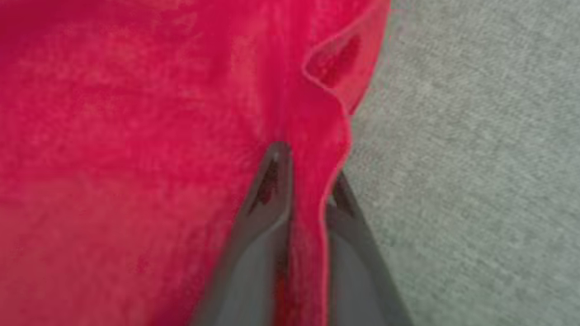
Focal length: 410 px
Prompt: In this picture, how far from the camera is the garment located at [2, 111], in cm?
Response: 8.8cm from the camera.

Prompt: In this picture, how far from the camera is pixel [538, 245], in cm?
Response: 9.6cm from the camera.

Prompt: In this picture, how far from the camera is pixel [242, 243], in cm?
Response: 7.3cm from the camera.

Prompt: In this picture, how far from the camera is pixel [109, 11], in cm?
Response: 9.2cm from the camera.

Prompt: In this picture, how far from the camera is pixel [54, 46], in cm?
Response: 9.1cm from the camera.

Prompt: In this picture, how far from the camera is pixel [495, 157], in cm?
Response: 9.8cm from the camera.

